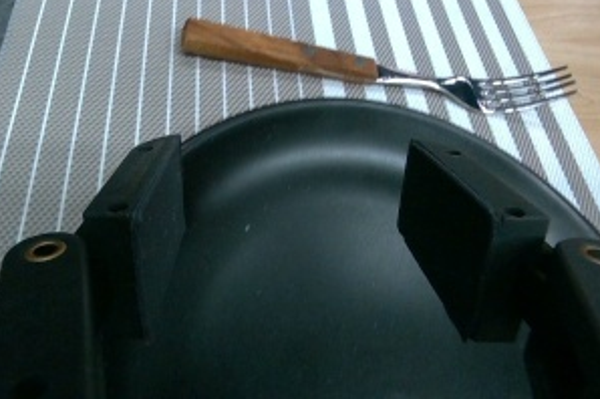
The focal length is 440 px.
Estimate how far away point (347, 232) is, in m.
0.174
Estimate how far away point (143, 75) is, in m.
0.203
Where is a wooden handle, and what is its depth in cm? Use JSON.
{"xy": [214, 41], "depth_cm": 20.6}
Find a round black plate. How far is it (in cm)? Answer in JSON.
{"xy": [305, 317], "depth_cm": 15.6}
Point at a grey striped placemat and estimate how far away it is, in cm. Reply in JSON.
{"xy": [397, 1], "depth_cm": 26.6}
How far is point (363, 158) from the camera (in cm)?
18.6
